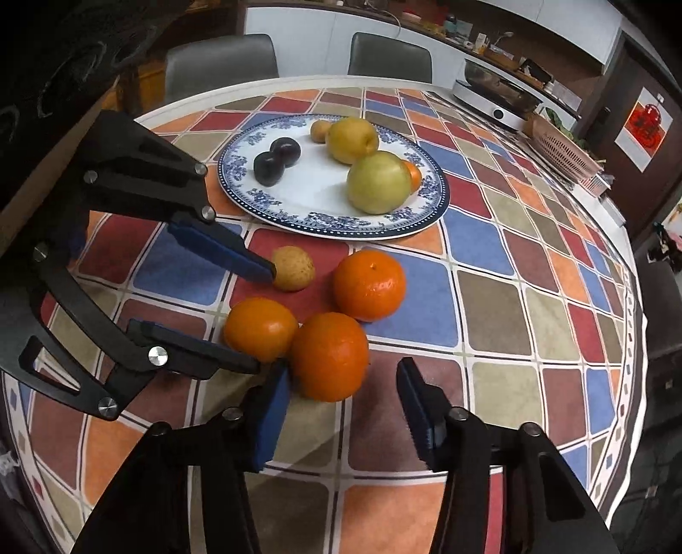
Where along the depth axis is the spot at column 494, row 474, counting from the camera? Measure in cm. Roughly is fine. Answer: 12 cm
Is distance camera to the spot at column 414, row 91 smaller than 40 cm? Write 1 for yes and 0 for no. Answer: 0
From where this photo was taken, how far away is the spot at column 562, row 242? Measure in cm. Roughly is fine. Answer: 27 cm
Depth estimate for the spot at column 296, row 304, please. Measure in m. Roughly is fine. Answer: 0.15 m
